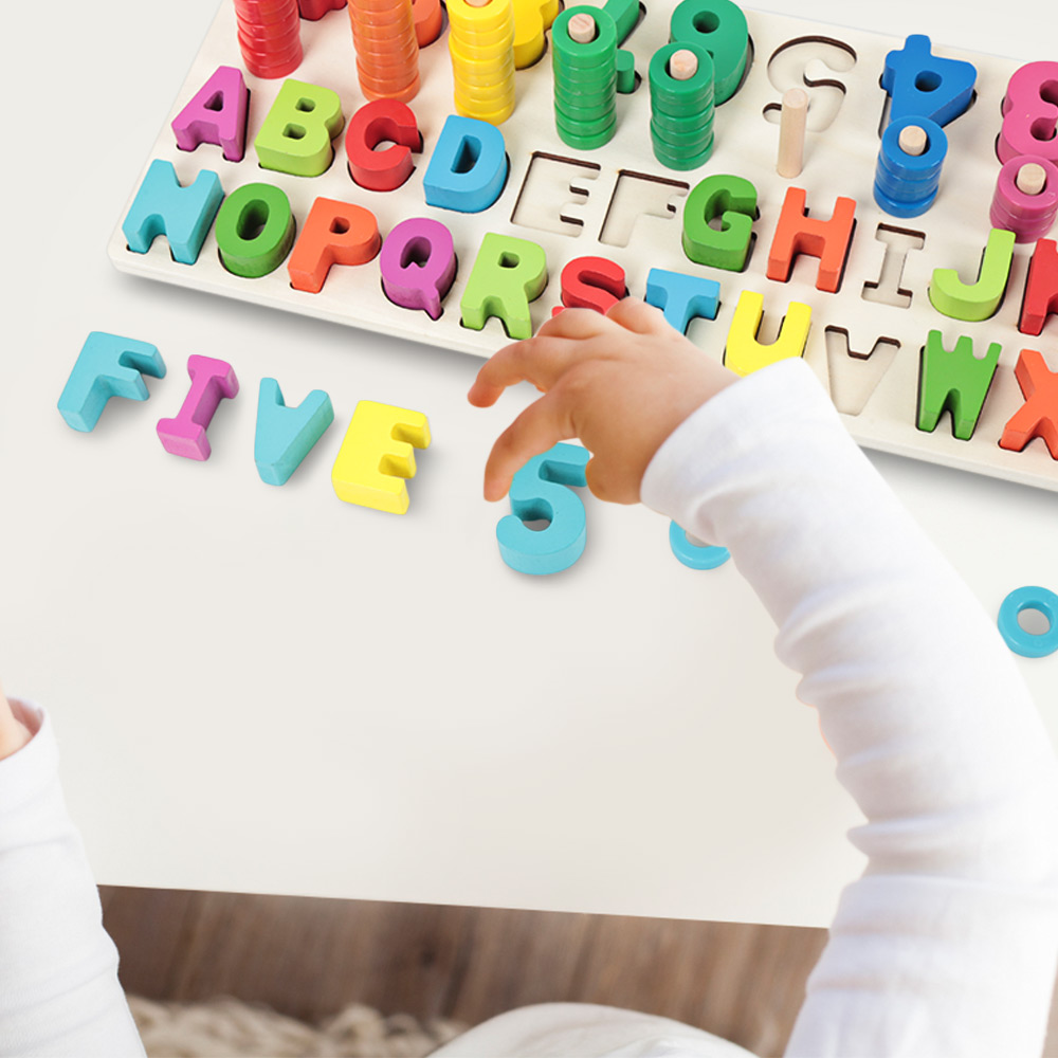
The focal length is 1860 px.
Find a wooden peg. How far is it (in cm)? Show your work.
Position in the image: (792, 133)
Edges: (787, 179), (797, 88)
Size in pixels = sqrt((797 - 787)**2 + (179 - 88)**2) = 92 px
Real size ~ 3.3 cm
Depth = focal length * real size / size in pixels = 1860 * 3.3 / 92 = 66.7 cm
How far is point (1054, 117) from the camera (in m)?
0.681
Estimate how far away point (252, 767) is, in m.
0.620
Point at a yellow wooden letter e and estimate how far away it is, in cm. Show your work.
Position in the image: (379, 456)
Edges: (361, 505), (398, 407)
Size in pixels = sqrt((398 - 361)**2 + (505 - 407)**2) = 105 px
Real size ~ 3.7 cm
Depth = focal length * real size / size in pixels = 1860 * 3.7 / 105 = 65.5 cm
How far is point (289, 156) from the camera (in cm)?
69.9
